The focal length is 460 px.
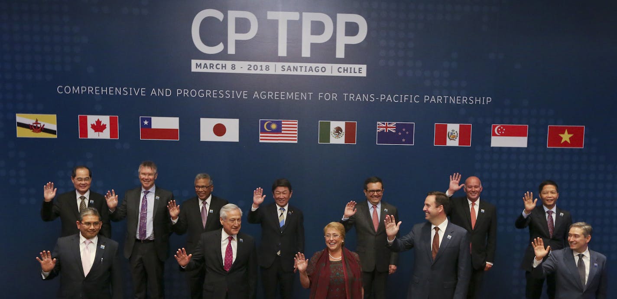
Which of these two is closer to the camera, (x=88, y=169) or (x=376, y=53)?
(x=88, y=169)

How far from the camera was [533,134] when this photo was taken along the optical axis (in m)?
6.41

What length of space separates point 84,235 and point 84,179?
3.53ft

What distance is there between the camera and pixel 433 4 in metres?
6.24

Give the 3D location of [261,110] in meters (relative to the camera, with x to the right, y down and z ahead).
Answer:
(-0.63, -0.53, 6.25)

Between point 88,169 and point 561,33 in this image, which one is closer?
point 88,169

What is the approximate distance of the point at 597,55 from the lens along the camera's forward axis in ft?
21.0

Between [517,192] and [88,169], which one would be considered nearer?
[88,169]

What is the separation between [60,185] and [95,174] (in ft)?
1.57

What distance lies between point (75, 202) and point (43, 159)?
1.25m

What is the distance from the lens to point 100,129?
241 inches

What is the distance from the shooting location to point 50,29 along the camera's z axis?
6.02 m

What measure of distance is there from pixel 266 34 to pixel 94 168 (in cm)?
291

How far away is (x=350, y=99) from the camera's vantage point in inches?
247

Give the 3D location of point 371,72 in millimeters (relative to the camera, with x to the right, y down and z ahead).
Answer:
(846, -1042, 6258)

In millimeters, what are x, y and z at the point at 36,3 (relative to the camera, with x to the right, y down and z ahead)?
(-3521, -1888, 5988)

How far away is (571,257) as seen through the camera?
4.59m

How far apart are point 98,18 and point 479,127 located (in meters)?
5.30

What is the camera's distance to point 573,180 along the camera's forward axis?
256 inches

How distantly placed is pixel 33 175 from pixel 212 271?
321 centimetres

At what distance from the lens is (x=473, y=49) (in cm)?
629
